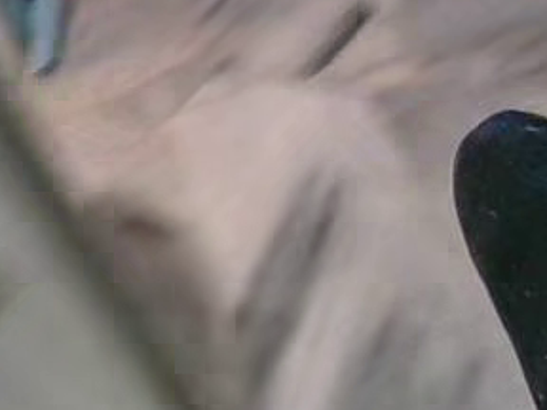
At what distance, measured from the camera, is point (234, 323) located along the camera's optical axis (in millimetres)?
1000

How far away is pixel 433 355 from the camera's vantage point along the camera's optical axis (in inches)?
36.48

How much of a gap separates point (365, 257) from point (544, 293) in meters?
0.94

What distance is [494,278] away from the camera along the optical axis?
0.10 meters

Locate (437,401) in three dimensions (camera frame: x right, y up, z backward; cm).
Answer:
(17.6, -21.2, -89.5)

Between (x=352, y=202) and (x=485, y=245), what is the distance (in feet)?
3.25

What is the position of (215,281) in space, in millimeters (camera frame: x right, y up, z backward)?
(-79, -101, -1047)

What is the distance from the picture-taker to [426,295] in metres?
0.97

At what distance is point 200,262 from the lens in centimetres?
107.5

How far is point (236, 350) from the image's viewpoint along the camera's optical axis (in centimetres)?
97.8

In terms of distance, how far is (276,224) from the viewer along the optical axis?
109.0cm

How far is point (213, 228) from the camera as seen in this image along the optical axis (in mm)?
1109

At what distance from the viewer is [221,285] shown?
104.1 centimetres

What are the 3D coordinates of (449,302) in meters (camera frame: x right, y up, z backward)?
(0.205, -0.113, -0.962)
